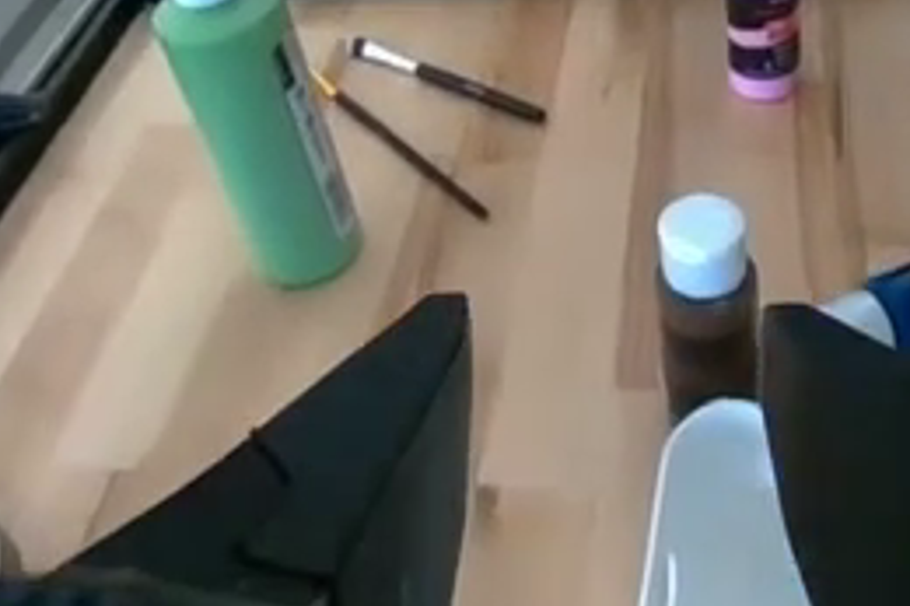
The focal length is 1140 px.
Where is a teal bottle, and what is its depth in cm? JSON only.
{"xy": [229, 36], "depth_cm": 41.1}
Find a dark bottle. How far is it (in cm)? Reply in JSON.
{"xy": [708, 281], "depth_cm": 35.2}
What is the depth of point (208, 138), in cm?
44.8
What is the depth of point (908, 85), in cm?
53.1
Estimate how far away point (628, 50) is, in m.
0.586
